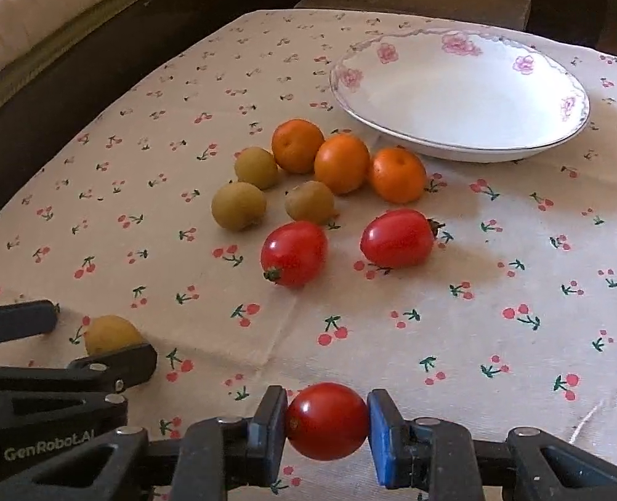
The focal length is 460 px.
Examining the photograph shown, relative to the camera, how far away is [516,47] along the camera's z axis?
0.322 m

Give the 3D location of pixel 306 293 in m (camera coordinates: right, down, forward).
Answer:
(-0.001, 0.022, 0.228)

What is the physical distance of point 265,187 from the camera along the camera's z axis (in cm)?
27.8

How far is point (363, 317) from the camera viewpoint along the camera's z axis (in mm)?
215

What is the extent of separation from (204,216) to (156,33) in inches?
11.86

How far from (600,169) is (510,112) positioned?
0.077 m

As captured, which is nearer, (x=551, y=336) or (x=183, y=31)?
(x=551, y=336)

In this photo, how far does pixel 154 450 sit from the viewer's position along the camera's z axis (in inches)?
3.29

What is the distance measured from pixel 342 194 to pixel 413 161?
4.7 cm

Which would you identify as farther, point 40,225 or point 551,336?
point 40,225

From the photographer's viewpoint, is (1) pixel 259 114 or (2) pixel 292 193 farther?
(1) pixel 259 114

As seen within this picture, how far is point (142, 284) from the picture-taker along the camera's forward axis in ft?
0.805

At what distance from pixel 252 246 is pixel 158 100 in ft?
0.683

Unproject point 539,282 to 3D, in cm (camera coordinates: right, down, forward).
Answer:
(11.8, 1.5, 21.3)

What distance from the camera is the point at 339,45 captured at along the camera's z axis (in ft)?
1.367

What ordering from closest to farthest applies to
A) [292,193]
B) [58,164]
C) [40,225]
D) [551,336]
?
[551,336], [292,193], [40,225], [58,164]

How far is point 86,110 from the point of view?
392 mm

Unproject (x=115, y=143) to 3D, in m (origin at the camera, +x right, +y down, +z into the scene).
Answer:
(-0.156, -0.089, 0.343)

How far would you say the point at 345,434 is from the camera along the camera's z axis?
12.0 cm

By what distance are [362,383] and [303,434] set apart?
7.5 centimetres

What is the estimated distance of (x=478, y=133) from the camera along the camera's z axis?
28.8 cm

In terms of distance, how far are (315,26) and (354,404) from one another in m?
0.437

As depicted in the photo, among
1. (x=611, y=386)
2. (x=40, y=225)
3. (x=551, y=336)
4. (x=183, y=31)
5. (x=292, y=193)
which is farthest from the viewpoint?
(x=183, y=31)
